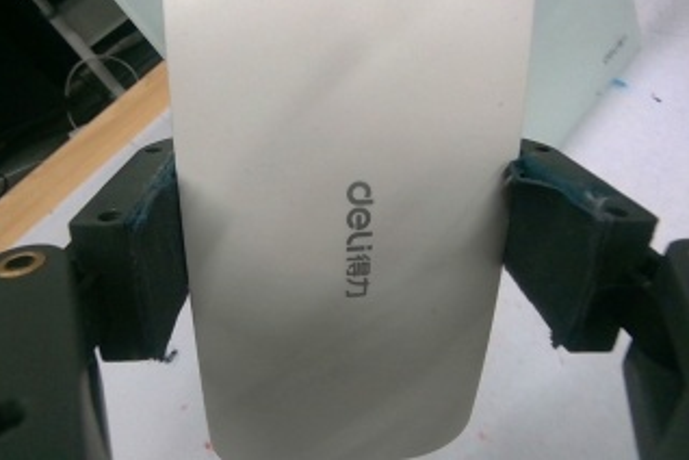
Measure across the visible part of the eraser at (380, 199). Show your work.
Real size ≈ 6.3 cm
Edges: (183, 199), (501, 199)
Size in the image = 501 − 183 = 318 px
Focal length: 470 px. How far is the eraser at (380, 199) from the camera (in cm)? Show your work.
Depth = focal length × real size ÷ size in the image = 470 × 6.3 ÷ 318 = 9.3 cm
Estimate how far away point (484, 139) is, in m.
0.09
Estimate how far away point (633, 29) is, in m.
0.26
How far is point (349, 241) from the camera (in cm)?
9.4
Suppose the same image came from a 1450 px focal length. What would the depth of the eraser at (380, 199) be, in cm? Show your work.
Depth = focal length × real size ÷ size in the image = 1450 × 6.3 ÷ 318 = 28.7 cm
